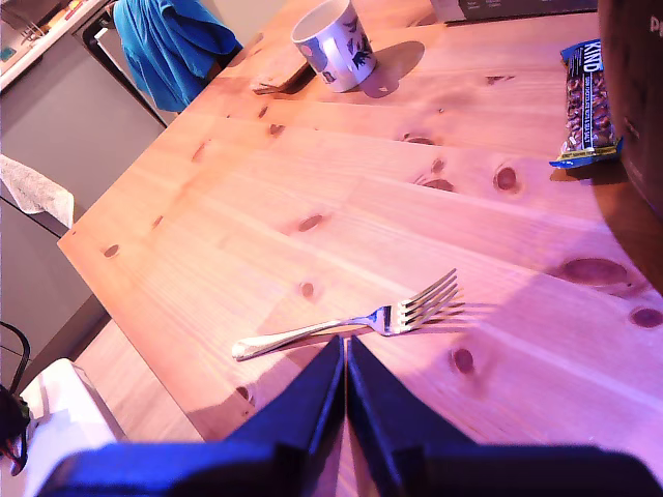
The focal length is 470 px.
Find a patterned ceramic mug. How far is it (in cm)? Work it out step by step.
Location: (334, 42)
Endpoints: (310, 64), (362, 29)
Size in pixels = √((362 - 310)² + (64 - 29)²) = 63 px
Actual size ≈ 7.5 cm
Distance = focal length × actual size / size in pixels = 470 × 7.5 / 63 = 56.0 cm
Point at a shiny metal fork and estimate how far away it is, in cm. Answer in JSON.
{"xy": [352, 322], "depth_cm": 36.7}
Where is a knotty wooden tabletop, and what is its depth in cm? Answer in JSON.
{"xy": [260, 176], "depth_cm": 58.8}
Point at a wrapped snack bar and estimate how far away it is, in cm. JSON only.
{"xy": [589, 104], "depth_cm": 36.0}
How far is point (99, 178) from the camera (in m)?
1.913
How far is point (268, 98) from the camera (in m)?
0.722
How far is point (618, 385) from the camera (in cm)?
25.0
